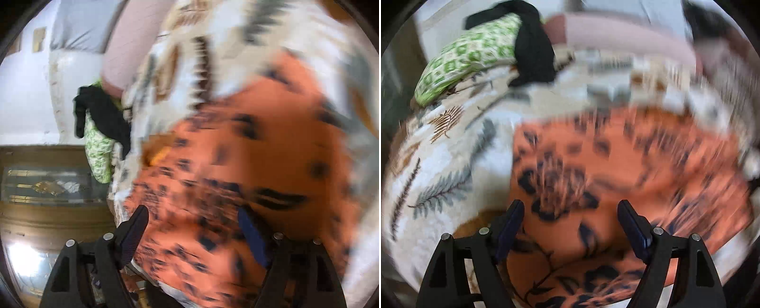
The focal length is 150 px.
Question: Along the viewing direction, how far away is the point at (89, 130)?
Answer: About 58.5 centimetres.

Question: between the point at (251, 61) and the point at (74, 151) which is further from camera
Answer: The point at (74, 151).

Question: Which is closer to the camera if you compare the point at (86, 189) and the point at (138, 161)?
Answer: The point at (138, 161).

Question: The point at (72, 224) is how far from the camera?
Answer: About 86.0 centimetres.

